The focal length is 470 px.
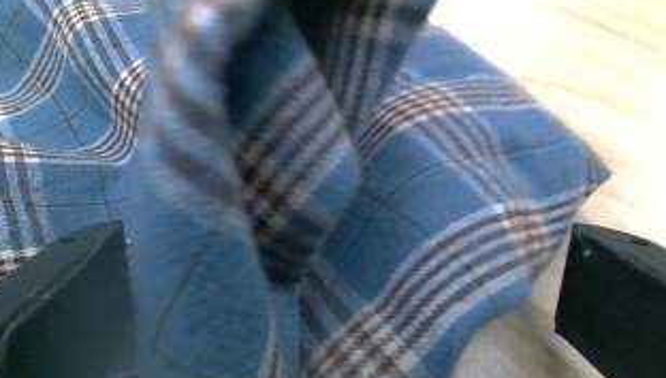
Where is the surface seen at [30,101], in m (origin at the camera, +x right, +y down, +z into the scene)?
(-0.080, -0.023, 0.118)

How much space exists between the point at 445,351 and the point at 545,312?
0.064 meters

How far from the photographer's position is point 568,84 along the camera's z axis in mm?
153

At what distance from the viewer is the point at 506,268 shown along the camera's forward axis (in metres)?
0.066

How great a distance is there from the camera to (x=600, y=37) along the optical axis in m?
0.166

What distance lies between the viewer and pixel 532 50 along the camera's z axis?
0.534ft

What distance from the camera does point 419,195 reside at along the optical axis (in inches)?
2.82

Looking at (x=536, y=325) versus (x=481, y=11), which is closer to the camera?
(x=536, y=325)

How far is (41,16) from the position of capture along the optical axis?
0.117 metres

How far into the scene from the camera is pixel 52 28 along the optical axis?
0.116 m

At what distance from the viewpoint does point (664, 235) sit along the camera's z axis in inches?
4.82

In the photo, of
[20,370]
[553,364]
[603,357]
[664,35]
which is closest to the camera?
[20,370]

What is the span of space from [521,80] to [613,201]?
0.159ft

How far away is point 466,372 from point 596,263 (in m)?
0.038

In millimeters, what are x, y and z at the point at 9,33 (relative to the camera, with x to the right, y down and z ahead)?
(-88, -42, 121)

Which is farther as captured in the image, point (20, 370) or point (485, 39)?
point (485, 39)

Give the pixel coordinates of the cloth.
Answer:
(276, 233)

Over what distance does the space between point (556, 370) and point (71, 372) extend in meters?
0.097
